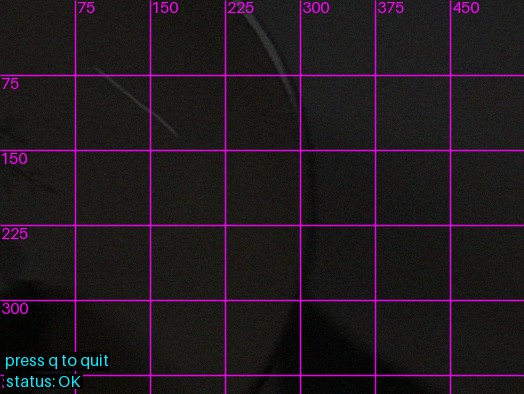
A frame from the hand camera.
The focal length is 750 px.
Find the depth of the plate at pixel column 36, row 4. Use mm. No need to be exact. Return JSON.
{"result_mm": 143}
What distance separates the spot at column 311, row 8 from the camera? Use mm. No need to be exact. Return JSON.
{"result_mm": 311}
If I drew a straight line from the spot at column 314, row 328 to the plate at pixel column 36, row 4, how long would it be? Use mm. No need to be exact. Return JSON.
{"result_mm": 83}
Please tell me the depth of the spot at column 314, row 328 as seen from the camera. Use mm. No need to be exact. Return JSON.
{"result_mm": 116}
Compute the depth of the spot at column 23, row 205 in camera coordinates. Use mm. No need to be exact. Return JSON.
{"result_mm": 144}
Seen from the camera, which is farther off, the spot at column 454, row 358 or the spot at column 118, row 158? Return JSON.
{"result": "spot at column 454, row 358"}
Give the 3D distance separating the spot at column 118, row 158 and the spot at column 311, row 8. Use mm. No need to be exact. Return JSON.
{"result_mm": 191}
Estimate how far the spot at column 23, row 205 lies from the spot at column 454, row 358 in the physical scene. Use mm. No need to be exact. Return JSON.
{"result_mm": 178}
